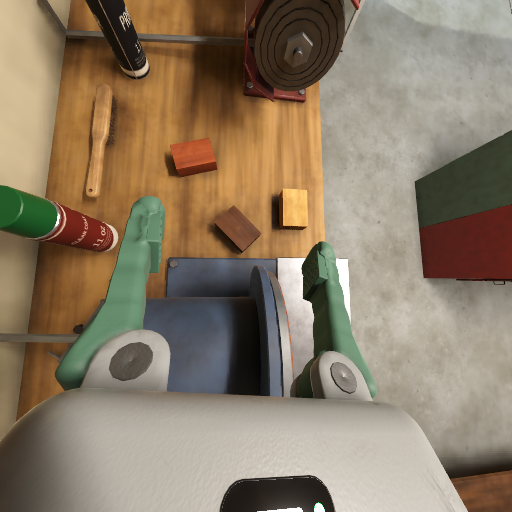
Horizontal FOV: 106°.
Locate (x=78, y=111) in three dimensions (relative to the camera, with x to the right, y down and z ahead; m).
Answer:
(-0.419, -0.341, 0.448)

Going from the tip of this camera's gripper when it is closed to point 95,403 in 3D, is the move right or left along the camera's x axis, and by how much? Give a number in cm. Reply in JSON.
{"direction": "left", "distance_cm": 1.8}

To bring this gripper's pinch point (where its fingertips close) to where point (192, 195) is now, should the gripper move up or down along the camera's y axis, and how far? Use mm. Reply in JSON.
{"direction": "up", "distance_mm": 133}

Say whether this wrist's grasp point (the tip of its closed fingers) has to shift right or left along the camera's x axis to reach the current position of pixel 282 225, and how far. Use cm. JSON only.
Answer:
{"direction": "right", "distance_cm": 7.2}

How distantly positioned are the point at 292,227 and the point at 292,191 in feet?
0.280

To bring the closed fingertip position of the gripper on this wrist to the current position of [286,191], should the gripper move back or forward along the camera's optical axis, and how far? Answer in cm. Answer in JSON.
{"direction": "forward", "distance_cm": 31.6}

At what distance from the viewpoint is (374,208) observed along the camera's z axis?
1508 mm

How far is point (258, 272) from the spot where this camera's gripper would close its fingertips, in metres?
0.125

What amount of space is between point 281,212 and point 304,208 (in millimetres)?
55

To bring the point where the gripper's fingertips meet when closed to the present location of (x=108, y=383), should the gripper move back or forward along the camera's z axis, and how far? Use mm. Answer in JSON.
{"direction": "back", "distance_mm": 91}

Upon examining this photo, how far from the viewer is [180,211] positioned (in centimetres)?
45.1

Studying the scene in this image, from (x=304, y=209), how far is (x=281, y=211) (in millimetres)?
54

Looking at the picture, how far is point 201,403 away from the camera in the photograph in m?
0.038

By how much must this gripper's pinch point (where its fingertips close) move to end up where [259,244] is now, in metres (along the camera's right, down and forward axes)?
(0.018, -0.015, 0.330)

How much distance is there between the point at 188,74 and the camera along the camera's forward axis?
1.613ft

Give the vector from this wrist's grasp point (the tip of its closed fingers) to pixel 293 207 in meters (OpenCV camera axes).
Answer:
(0.098, -0.102, 0.314)

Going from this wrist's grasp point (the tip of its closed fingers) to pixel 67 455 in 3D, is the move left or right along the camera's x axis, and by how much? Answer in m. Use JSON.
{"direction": "left", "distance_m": 0.017}

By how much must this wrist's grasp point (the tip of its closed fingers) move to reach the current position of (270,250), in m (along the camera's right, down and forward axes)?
(0.046, -0.001, 0.332)

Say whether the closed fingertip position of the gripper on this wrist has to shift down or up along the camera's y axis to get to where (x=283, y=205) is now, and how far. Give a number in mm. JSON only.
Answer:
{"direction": "up", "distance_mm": 106}

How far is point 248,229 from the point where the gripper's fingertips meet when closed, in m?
0.299
